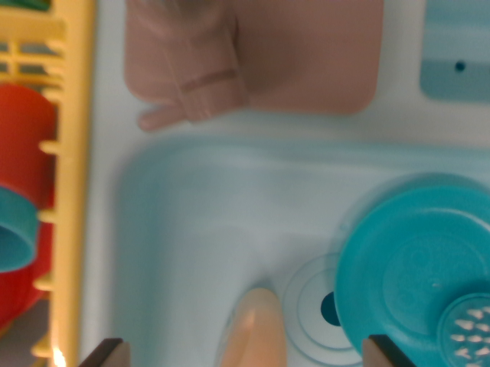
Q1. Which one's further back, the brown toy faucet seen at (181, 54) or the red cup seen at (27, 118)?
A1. I think the red cup.

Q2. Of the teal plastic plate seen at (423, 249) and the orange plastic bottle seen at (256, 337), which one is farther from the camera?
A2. Farther: the teal plastic plate

